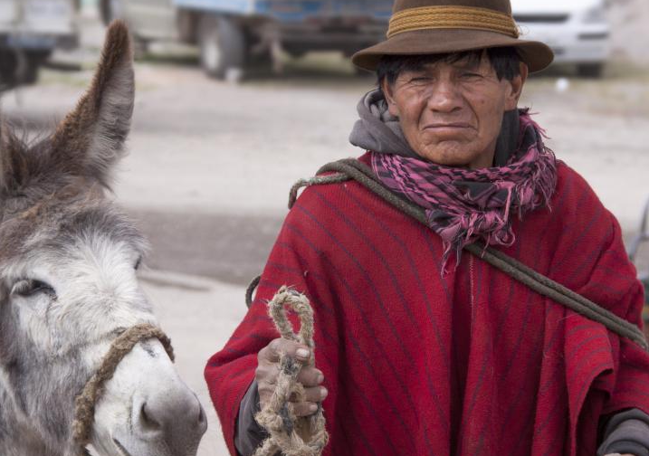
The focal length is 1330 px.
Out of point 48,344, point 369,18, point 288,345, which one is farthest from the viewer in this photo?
point 369,18

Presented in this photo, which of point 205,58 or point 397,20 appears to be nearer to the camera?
point 397,20

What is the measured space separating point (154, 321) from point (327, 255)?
0.42 meters

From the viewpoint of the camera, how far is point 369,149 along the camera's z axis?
110 inches

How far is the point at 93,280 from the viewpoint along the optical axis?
112 inches

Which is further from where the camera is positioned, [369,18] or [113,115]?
[369,18]

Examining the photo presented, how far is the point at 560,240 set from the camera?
8.99 feet

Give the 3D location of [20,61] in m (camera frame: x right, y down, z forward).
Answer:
(-3.23, -1.77, 14.03)

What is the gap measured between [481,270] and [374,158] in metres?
0.34

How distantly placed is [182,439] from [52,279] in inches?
19.0

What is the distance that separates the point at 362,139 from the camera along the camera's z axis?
2.78 metres

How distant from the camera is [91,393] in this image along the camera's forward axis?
274 cm

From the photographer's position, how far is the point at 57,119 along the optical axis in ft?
11.4

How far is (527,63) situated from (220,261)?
682 centimetres

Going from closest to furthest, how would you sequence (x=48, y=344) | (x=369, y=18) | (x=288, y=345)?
(x=288, y=345) < (x=48, y=344) < (x=369, y=18)

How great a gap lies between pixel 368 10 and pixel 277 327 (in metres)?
16.2

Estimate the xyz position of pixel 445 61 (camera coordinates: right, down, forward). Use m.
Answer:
(0.25, -0.34, 2.73)

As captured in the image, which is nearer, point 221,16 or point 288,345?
point 288,345

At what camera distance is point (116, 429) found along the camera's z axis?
2700 mm

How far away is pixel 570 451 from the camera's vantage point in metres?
2.66

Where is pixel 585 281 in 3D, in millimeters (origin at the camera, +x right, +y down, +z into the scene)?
(534, 110, 2723)

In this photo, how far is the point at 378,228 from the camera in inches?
106

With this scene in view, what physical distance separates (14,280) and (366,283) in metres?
0.81
